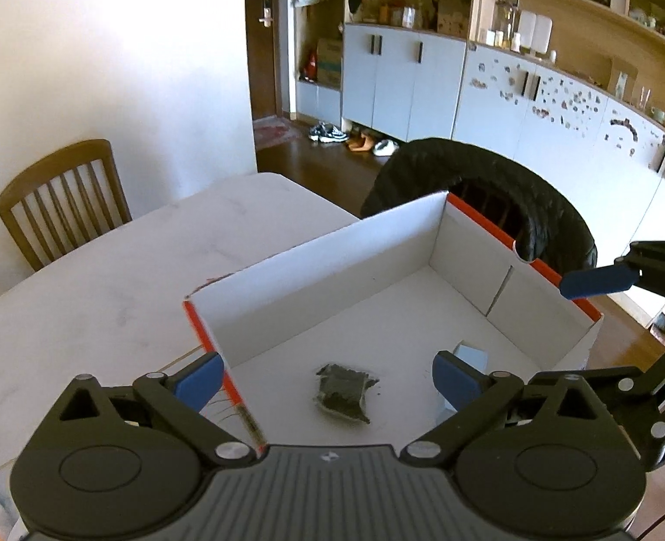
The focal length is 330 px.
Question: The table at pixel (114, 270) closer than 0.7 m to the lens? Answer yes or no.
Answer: Yes

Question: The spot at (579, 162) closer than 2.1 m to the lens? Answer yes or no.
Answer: Yes

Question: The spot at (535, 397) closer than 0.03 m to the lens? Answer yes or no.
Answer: No

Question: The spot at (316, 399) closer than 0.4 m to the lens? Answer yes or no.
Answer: Yes

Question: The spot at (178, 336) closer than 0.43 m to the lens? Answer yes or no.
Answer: Yes

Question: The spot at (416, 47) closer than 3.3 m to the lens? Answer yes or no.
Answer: Yes

